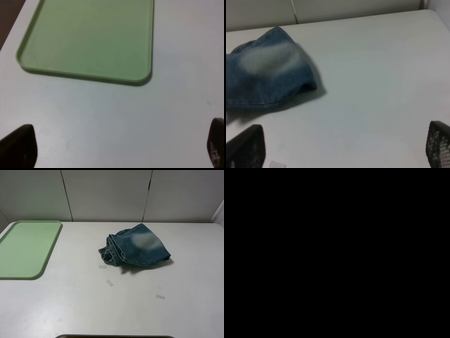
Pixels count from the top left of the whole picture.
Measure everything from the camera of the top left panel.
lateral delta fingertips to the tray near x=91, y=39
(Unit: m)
Left by 0.047m
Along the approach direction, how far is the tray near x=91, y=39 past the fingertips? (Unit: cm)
About 31.2cm
